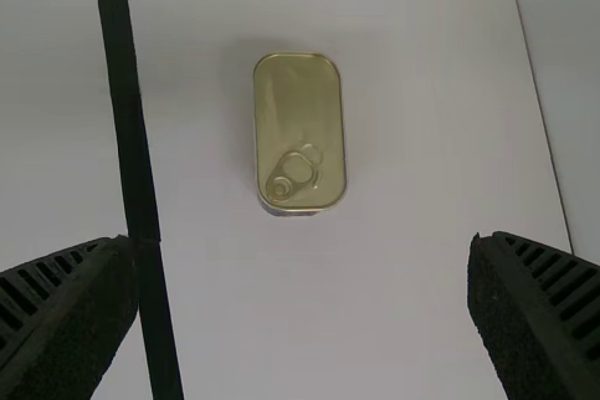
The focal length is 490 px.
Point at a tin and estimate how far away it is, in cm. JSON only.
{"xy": [301, 124], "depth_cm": 30.2}
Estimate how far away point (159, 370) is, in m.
0.309
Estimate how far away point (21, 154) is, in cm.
30.9
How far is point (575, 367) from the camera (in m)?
0.071
